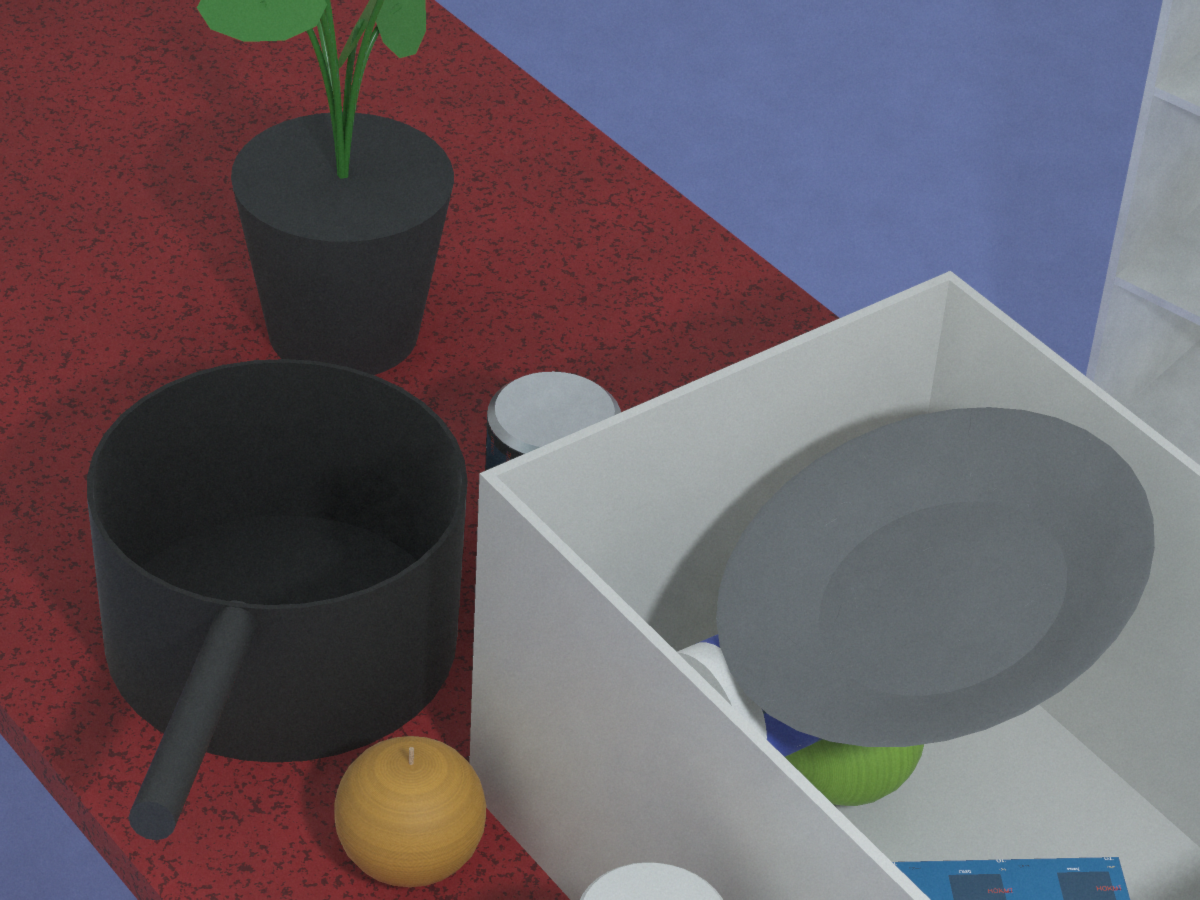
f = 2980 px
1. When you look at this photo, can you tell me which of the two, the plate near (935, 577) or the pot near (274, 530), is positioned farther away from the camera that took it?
The pot
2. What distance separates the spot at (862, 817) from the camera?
1.56 m
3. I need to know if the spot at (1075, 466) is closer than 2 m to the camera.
Yep
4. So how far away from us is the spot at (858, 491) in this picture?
1.49 m
